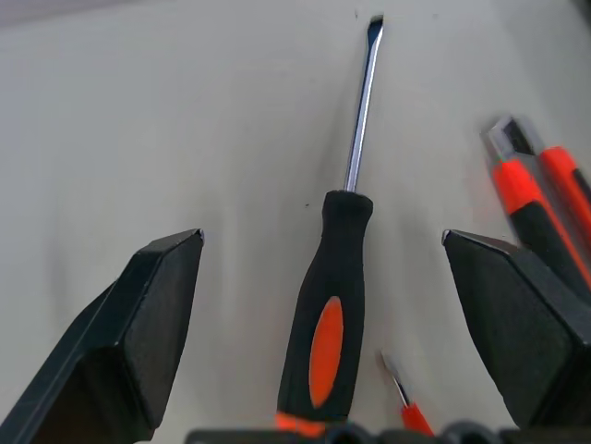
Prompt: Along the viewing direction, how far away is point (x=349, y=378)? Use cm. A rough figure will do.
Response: about 11 centimeters

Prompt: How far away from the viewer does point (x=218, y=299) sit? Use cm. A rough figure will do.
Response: about 13 centimeters

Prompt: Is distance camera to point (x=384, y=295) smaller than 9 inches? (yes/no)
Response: yes

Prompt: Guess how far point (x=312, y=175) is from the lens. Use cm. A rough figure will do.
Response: about 15 centimeters

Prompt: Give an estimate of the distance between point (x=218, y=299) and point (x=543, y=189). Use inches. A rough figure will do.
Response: about 5 inches

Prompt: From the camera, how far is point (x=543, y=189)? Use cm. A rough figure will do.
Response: about 14 centimeters

